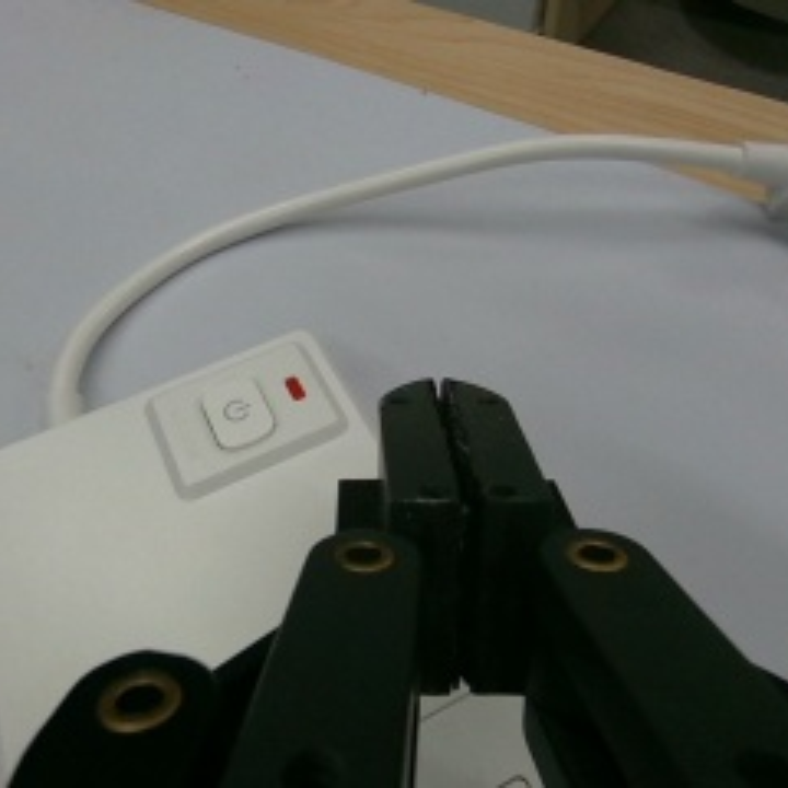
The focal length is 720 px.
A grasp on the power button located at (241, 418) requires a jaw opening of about 1.2 centimetres.
